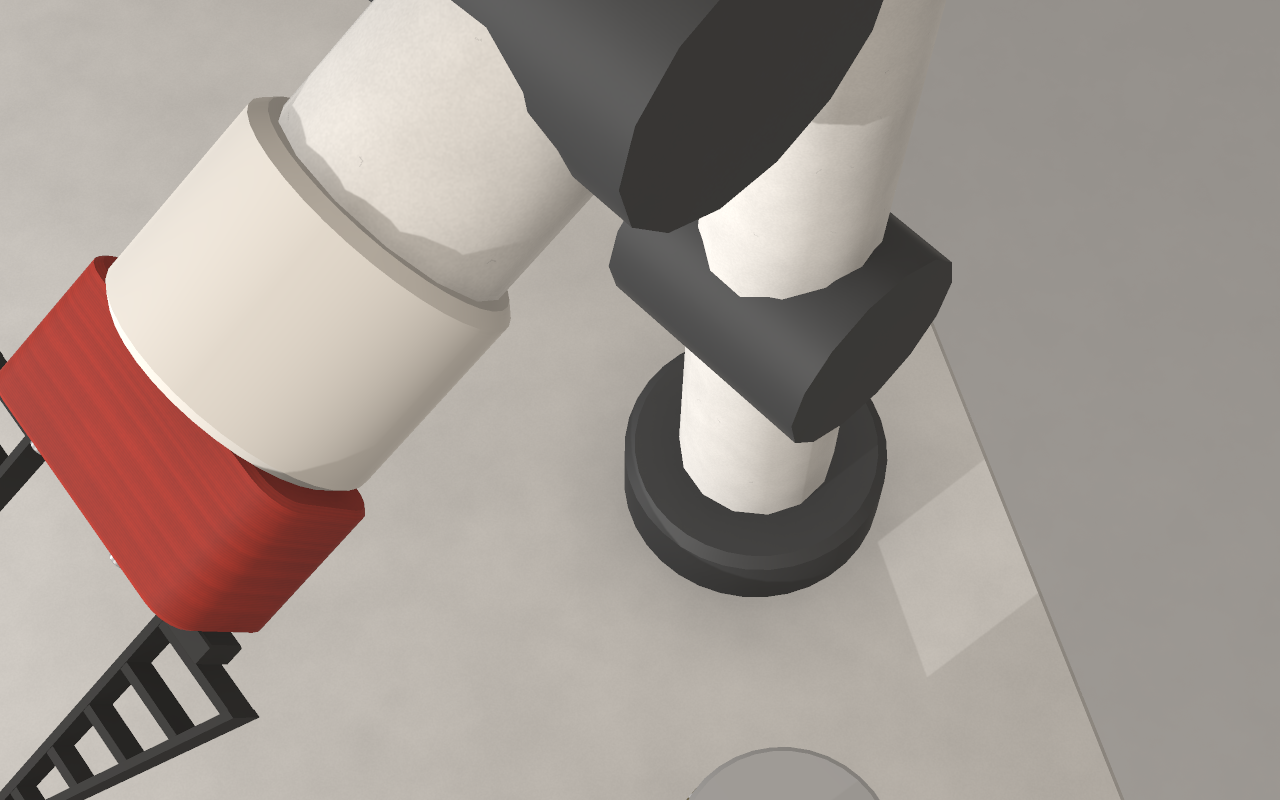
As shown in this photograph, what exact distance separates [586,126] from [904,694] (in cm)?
46.1

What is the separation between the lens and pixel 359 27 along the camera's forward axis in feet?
1.401

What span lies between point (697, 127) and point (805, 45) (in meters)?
0.031

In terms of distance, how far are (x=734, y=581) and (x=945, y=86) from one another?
136.4 cm

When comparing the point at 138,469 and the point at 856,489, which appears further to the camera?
the point at 856,489

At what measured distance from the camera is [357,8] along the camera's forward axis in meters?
0.969

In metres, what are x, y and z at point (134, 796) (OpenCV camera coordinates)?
(-0.190, 0.149, 0.793)

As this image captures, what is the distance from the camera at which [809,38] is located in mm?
424

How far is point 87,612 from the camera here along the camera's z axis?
0.828 meters

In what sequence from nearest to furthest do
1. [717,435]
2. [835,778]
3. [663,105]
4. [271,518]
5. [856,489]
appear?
[663,105] → [271,518] → [835,778] → [717,435] → [856,489]

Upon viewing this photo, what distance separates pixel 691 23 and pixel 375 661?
48.2 cm

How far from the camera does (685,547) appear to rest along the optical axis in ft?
2.658

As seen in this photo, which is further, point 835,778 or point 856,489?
point 856,489

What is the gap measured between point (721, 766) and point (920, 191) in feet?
4.622

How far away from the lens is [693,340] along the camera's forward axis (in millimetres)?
702

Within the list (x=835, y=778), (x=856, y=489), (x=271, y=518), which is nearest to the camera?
(x=271, y=518)

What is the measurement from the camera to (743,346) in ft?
2.243

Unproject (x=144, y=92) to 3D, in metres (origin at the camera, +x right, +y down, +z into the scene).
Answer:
(-0.222, -0.138, 0.945)

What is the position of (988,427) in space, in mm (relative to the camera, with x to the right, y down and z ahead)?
(317, 25, 1922)

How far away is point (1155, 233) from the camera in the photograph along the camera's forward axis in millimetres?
2023

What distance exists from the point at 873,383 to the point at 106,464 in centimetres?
33.9

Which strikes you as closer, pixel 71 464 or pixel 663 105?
pixel 663 105

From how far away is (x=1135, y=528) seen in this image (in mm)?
1877
